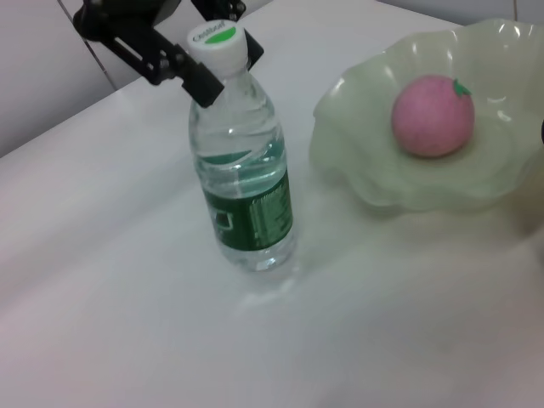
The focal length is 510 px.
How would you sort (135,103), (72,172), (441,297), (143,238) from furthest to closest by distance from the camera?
(135,103), (72,172), (143,238), (441,297)

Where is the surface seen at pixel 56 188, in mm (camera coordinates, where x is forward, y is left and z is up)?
(622, 265, 20)

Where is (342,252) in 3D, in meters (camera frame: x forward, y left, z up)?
(0.389, -0.049, -0.036)

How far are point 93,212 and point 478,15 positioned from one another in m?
0.455

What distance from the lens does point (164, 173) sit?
56.0 cm

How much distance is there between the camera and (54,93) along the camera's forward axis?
30.12 inches

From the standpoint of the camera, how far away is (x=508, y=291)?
31.9 centimetres

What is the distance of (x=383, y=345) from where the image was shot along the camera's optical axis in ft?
1.057

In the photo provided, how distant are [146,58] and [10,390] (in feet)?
0.970

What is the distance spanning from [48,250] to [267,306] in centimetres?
27.5

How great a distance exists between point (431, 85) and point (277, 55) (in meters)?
0.316

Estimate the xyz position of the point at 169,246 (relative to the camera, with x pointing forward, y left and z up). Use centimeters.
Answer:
(46.7, 9.8, -3.7)

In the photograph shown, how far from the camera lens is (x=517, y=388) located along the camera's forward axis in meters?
0.277

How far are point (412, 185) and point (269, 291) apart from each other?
141mm

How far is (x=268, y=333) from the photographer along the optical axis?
0.360 meters

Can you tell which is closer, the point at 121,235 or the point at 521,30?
the point at 521,30

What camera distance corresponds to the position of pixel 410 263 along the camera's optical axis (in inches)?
14.19

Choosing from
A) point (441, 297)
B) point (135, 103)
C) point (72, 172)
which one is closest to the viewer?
point (441, 297)

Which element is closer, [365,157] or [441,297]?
[441,297]

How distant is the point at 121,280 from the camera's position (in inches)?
18.01

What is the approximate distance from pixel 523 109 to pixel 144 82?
0.537 meters

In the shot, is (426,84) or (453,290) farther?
(426,84)

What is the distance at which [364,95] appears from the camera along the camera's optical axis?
458 mm
